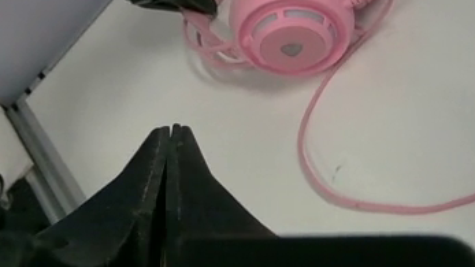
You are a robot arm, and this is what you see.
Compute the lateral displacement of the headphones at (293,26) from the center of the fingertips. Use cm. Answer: Right by 8.9 cm
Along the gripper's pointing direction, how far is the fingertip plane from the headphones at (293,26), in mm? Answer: 225 mm
